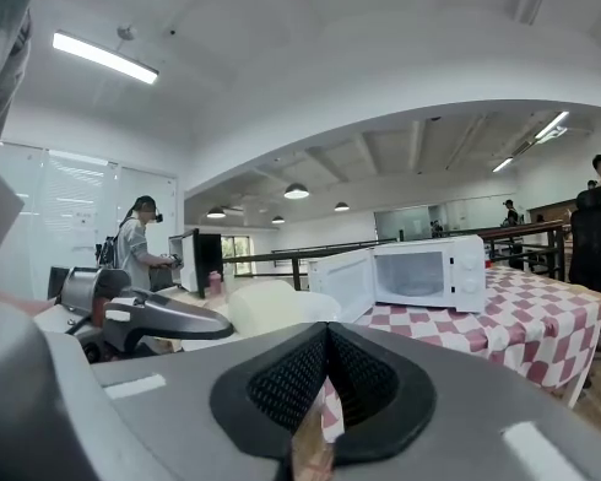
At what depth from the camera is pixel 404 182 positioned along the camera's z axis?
4.80m

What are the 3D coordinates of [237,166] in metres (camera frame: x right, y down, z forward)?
(-0.870, -0.980, 2.361)

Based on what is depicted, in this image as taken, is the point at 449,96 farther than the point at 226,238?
No

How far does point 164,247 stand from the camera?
268.7 centimetres

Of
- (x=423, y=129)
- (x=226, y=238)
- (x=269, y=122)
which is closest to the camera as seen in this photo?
(x=269, y=122)

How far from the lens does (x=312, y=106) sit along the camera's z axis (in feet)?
5.88

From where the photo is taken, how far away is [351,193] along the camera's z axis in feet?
18.02

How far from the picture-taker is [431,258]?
1.943ft

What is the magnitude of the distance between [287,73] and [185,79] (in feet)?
5.40

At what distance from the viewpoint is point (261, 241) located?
244.27 inches

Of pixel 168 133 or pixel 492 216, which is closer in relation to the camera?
pixel 168 133

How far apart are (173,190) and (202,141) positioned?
0.97 meters

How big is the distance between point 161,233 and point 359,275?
3.12 m

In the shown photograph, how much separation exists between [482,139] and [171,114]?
22.840ft

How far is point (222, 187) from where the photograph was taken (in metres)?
5.31

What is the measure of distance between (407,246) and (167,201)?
11.161 ft

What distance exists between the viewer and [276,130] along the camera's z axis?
80.02 inches

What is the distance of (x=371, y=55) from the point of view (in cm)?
142.3

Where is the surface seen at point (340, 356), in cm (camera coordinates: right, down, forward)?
(2.1, 6.7, 9.6)

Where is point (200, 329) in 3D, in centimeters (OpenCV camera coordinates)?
(-9.1, 7.9, 15.3)

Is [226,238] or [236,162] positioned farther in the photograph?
[226,238]

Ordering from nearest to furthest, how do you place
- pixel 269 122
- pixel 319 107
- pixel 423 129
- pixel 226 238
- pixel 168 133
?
pixel 319 107 < pixel 269 122 < pixel 168 133 < pixel 423 129 < pixel 226 238

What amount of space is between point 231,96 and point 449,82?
3042mm
